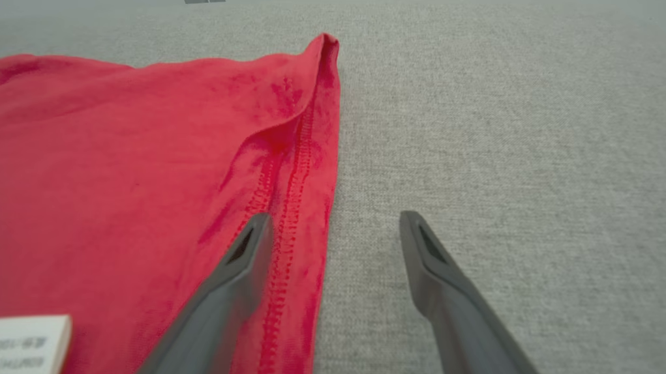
Q: Can you tell how far pixel column 321, row 163 is from the camera?
A) 132 mm
B) 226 mm
A: A)
Q: What's the distance between pixel column 398, row 128 and pixel column 191, row 210?
A) 97 mm
B) 61 mm
A: A)
Q: I want to know how far pixel column 191, row 210 is from the camera.
A) 187 mm
B) 116 mm
A: B)
Q: Determine the distance from pixel column 10, row 262 to pixel column 395, row 129.
A) 264 mm
B) 155 mm
C) 447 mm
D) 92 mm
A: B)
Q: Please estimate how far pixel column 584, row 109 lies from pixel column 509, row 120.
A) 66 mm
B) 154 mm
C) 43 mm
D) 101 mm
A: C)
Q: Depth reading at pixel column 398, row 128?
A) 316 mm
B) 153 mm
C) 74 mm
D) 36 mm
A: B)
